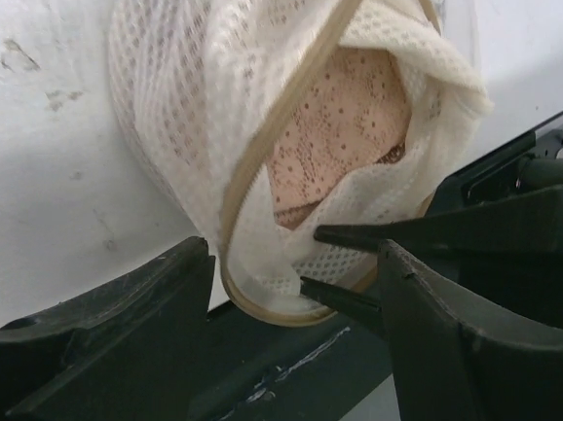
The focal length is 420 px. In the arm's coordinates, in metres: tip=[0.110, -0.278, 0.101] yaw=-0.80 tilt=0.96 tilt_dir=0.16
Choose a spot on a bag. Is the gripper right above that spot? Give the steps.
Bag: pixel (235, 30)
Where the gripper would land: (256, 234)
Error right in the image ≈ -0.016 m
Error up in the image ≈ 0.073 m
Image right, in the arm's axes = (cos(yaw), sin(yaw)) = (cos(-0.80), sin(-0.80)) = (0.697, -0.717)
Image up, in the arm's axes = (-sin(yaw), cos(yaw)) = (0.717, 0.697)
Move = error right * image right + error up * image up = -0.016 * (0.697, -0.717) + 0.073 * (0.717, 0.697) = (0.041, 0.062) m
Goal = tip + move = (0.110, -0.278) + (0.041, 0.062) = (0.151, -0.216) m
Length of the move = sqrt(0.041^2 + 0.062^2) = 0.074 m
Lined up (within 0.02 m)? 0.074 >= 0.02, so no
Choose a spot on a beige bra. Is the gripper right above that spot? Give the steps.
Beige bra: pixel (344, 135)
Where the gripper would land: (256, 234)
Error right in the image ≈ 0.069 m
Error up in the image ≈ 0.039 m
Image right, in the arm's axes = (cos(yaw), sin(yaw)) = (cos(-0.80), sin(-0.80)) = (0.697, -0.717)
Image up, in the arm's axes = (-sin(yaw), cos(yaw)) = (0.717, 0.697)
Move = error right * image right + error up * image up = 0.069 * (0.697, -0.717) + 0.039 * (0.717, 0.697) = (0.076, -0.022) m
Goal = tip + move = (0.110, -0.278) + (0.076, -0.022) = (0.186, -0.300) m
Length of the move = sqrt(0.076^2 + (-0.022)^2) = 0.079 m
Lined up (within 0.02 m)? 0.079 >= 0.02, so no
